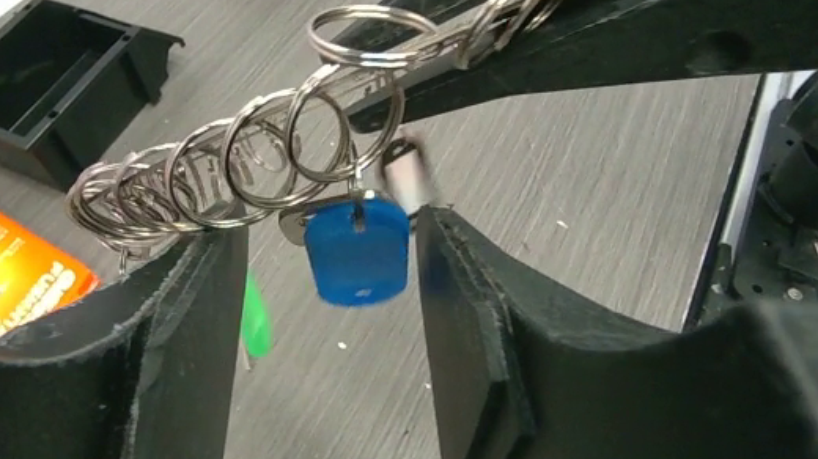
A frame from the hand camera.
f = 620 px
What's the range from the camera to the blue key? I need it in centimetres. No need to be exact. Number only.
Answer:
13
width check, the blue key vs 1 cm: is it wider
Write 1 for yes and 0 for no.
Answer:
1
